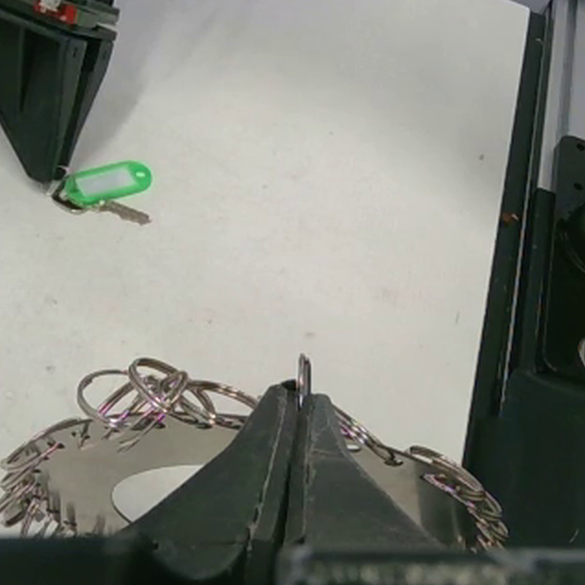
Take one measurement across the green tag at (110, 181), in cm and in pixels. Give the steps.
True size ≈ 4.9 cm
Edge pixels: (65, 195), (148, 171)
Size in pixels = √((148 - 65)² + (195 - 171)²) = 86 px
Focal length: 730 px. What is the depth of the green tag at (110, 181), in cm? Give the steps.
Distance from the camera = focal length × true size / size in pixels = 730 × 4.9 / 86 = 41.6 cm
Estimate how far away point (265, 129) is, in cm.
45.7
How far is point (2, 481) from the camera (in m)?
0.304
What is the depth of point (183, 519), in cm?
8.2
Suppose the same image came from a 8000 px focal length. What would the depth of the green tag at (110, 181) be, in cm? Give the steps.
Distance from the camera = focal length × true size / size in pixels = 8000 × 4.9 / 86 = 455.8 cm
